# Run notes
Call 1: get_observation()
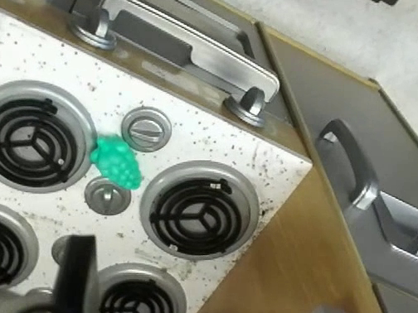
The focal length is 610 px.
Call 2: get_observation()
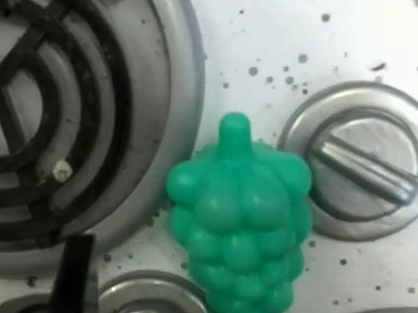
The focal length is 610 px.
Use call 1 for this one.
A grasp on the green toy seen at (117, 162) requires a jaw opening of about 42 millimetres.
